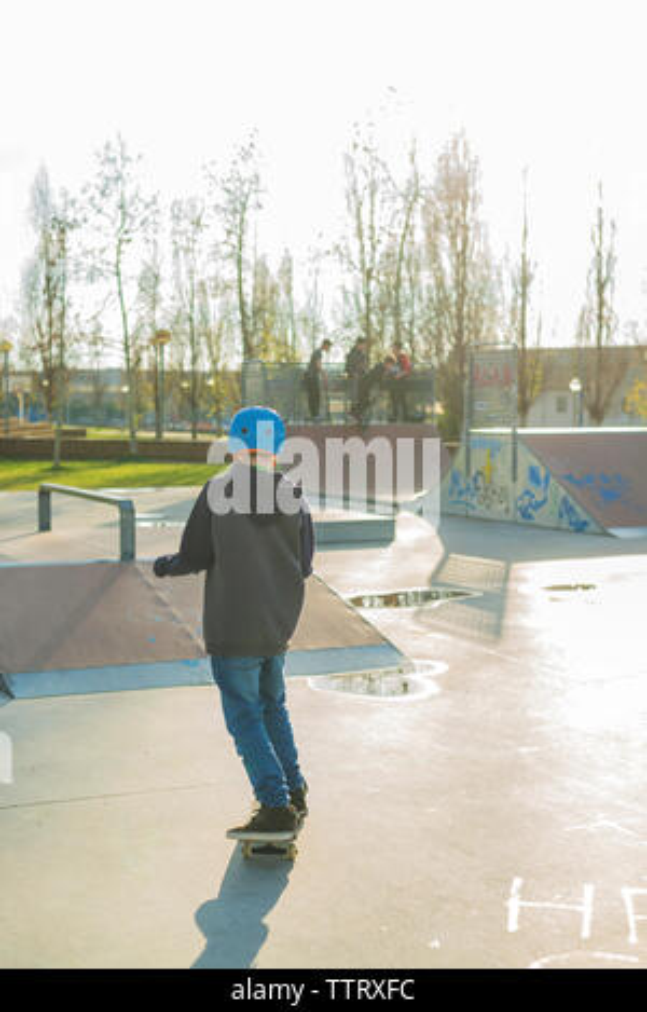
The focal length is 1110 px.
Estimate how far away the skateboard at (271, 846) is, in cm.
404.3
